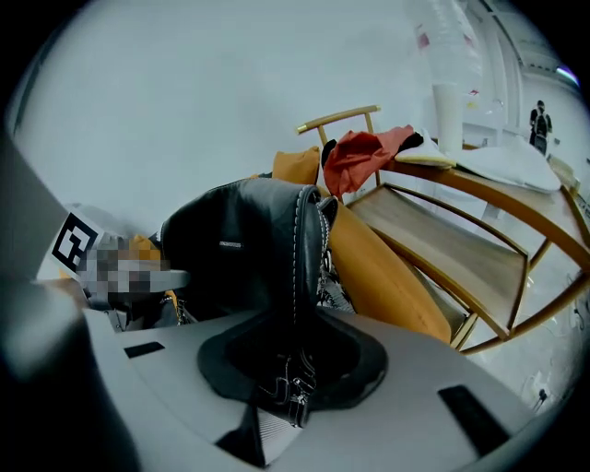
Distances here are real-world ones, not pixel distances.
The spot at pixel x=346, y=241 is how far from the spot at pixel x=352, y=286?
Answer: My estimate is 9.1 cm.
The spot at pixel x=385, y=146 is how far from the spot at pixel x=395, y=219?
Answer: My estimate is 31.2 cm.
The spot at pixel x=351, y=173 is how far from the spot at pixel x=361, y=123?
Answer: My estimate is 35.7 cm.
